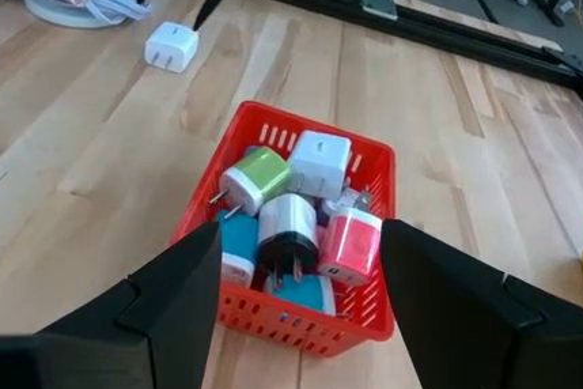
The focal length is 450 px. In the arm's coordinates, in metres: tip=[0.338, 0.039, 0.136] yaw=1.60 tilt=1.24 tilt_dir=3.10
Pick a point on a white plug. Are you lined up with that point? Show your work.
White plug: pixel (173, 41)
Spot straight below the gripper: below the image
Gap right in the image: about -0.083 m
Gap up in the image: about 0.322 m
Image right, in the arm's axes = (cos(yaw), sin(yaw)) = (cos(1.60), sin(1.60)) = (-0.029, 1.000)
Image up, in the arm's axes = (-sin(yaw), cos(yaw)) = (-1.000, -0.029)
Move = gap right * image right + gap up * image up = -0.083 * (-0.029, 1.000) + 0.322 * (-1.000, -0.029) = (-0.320, -0.092) m
Goal = tip + move = (0.338, 0.039) + (-0.320, -0.092) = (0.018, -0.053) m
Length of the move = sqrt((-0.320)^2 + (-0.092)^2) = 0.333 m
Lined up (within 0.02 m)? 0.333 >= 0.02, so no
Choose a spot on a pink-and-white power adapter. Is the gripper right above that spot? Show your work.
Pink-and-white power adapter: pixel (351, 240)
Spot straight below the gripper: below the image
Gap right in the image: about 0.052 m
Gap up in the image: about 0.088 m
Image right, in the arm's axes = (cos(yaw), sin(yaw)) = (cos(1.60), sin(1.60)) = (-0.029, 1.000)
Image up, in the arm's axes = (-sin(yaw), cos(yaw)) = (-1.000, -0.029)
Move = gap right * image right + gap up * image up = 0.052 * (-0.029, 1.000) + 0.088 * (-1.000, -0.029) = (-0.090, 0.049) m
Goal = tip + move = (0.338, 0.039) + (-0.090, 0.049) = (0.248, 0.088) m
Length of the move = sqrt((-0.090)^2 + 0.049^2) = 0.102 m
Lined up (within 0.02 m)? 0.102 >= 0.02, so no
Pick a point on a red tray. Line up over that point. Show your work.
Red tray: pixel (258, 314)
Spot straight below the gripper: below the image
Gap right in the image: about 0.004 m
Gap up in the image: about 0.049 m
Image right, in the arm's axes = (cos(yaw), sin(yaw)) = (cos(1.60), sin(1.60)) = (-0.029, 1.000)
Image up, in the arm's axes = (-sin(yaw), cos(yaw)) = (-1.000, -0.029)
Move = gap right * image right + gap up * image up = 0.004 * (-0.029, 1.000) + 0.049 * (-1.000, -0.029) = (-0.049, 0.003) m
Goal = tip + move = (0.338, 0.039) + (-0.049, 0.003) = (0.289, 0.042) m
Length of the move = sqrt((-0.049)^2 + 0.003^2) = 0.049 m
Already lined up (within 0.02 m)? 0.049 >= 0.02, so no
